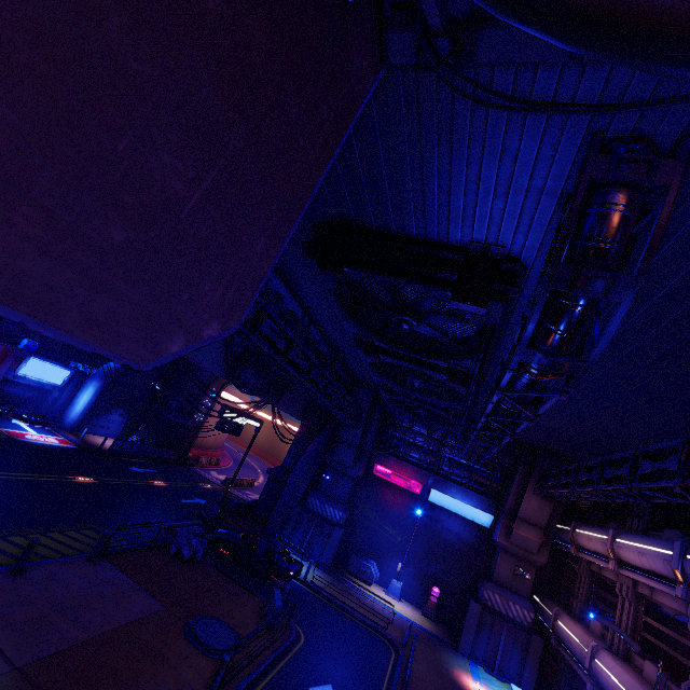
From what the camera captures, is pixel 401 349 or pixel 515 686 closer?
pixel 401 349

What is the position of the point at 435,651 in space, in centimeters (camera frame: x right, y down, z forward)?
(491, 1674, 1883)

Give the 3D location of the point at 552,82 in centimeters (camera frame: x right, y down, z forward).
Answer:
(267, -338, 444)

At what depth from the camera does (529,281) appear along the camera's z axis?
8062mm

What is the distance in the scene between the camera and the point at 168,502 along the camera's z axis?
2344 centimetres

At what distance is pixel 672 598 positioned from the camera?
12602 mm

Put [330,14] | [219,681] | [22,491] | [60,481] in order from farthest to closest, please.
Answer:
[60,481]
[22,491]
[219,681]
[330,14]

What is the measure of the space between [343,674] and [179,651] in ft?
22.4

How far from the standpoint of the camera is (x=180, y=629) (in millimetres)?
11781

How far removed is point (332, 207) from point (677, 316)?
25.8ft

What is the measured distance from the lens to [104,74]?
1937 millimetres

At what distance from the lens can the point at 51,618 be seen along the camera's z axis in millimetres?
9867

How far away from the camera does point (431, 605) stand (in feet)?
77.2

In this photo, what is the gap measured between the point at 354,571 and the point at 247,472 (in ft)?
90.5

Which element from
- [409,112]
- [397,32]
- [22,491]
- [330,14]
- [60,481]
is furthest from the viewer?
[60,481]

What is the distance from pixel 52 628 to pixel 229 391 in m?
33.1

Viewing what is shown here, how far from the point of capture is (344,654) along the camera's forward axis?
1503cm

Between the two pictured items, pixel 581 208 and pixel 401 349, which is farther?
pixel 401 349

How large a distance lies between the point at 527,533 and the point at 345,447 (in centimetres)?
1285

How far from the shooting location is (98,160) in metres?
2.03

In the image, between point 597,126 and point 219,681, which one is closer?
point 597,126

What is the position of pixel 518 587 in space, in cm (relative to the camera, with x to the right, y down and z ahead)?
(1063, 1488, 2120)

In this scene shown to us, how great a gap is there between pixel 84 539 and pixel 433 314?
17263 mm
